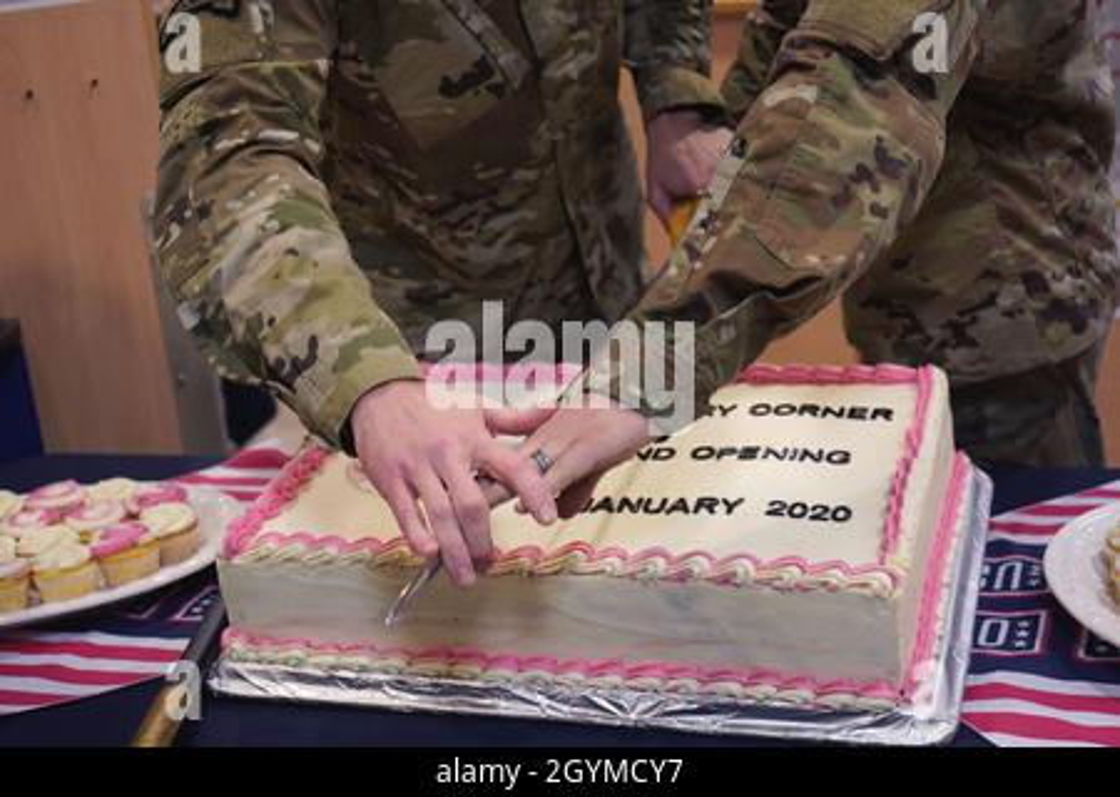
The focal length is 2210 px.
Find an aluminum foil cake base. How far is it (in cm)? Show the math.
Pixel: (658, 708)
Opposite edges: (210, 686), (964, 663)
Apparent size = √((964 − 210)² + (686 − 663)²) = 754 px
Physical size ≈ 48.0 cm
Distance = focal length × physical size ÷ apparent size = 2210 × 48.0 ÷ 754 = 140.7 cm
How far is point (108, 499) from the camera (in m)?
1.74
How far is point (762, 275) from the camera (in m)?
1.36
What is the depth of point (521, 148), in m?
1.80
